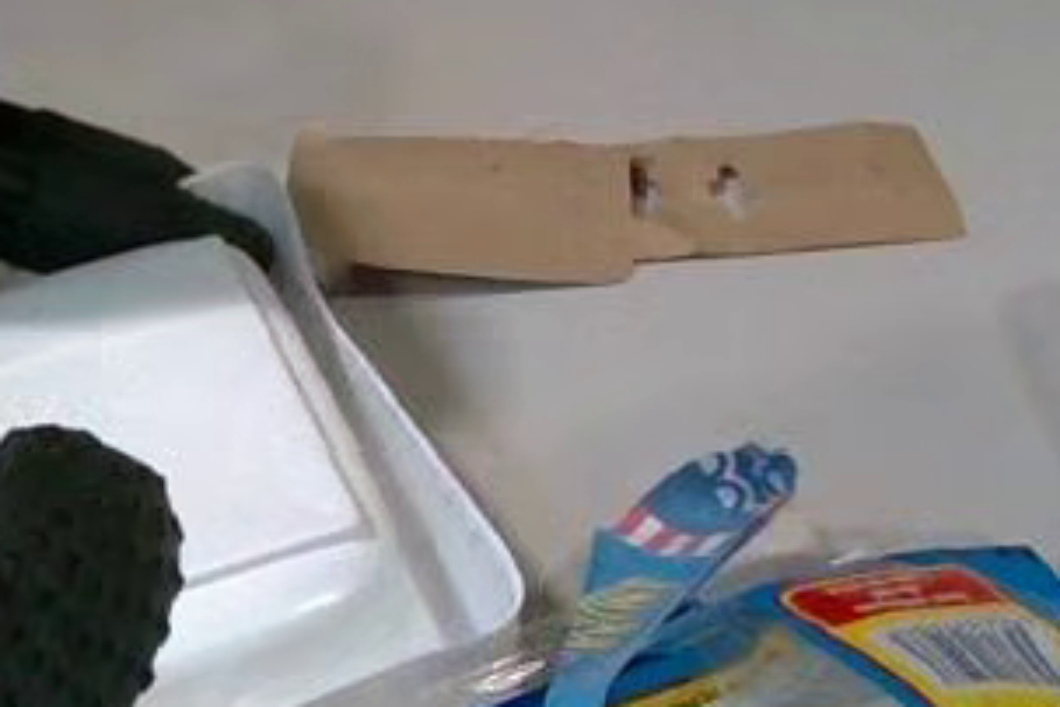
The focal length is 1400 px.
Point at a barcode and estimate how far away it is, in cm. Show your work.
Pixel: (974, 649)
Opposite edges: (900, 650), (1057, 655)
Size in the image = sqrt((1057 - 900)**2 + (655 - 650)**2) = 157 px
Actual size ~ 2.1 cm
Depth = focal length * actual size / size in the image = 1400 * 2.1 / 157 = 18.7 cm
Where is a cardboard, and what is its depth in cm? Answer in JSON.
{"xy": [543, 211], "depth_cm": 33.0}
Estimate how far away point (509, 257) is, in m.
0.318
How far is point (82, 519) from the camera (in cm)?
8.7
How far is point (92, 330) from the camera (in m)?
0.253
